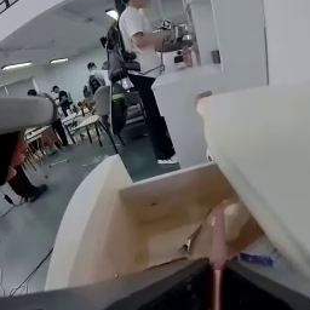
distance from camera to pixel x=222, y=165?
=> About 16.5 cm.
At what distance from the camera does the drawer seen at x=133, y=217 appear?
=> About 30.1 cm.
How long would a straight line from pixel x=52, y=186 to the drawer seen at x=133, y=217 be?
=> About 247.8 cm.
